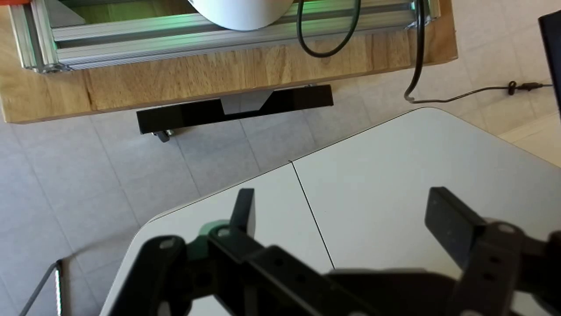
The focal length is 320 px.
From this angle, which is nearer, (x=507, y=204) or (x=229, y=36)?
(x=229, y=36)

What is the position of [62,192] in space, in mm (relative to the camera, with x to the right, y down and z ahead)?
(-741, 108, 1081)

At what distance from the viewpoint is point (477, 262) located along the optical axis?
0.091m

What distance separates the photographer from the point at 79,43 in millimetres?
363

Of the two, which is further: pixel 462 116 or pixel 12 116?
pixel 462 116

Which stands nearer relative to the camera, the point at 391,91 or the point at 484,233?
the point at 484,233

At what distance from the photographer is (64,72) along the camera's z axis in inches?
15.09

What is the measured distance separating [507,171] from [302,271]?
0.540 meters

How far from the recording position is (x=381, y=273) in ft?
0.318

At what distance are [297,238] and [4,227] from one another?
3.688ft

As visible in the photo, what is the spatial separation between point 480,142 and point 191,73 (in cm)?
43.7

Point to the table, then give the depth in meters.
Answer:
(385, 184), 0.475 meters

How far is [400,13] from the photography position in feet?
1.436

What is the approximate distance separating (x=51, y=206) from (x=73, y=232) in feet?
0.369

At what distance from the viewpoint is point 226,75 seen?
0.419 metres

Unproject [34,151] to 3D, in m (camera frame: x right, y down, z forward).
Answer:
(-0.820, -0.027, 1.063)

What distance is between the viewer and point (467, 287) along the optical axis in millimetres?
79

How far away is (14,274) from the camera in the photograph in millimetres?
1076
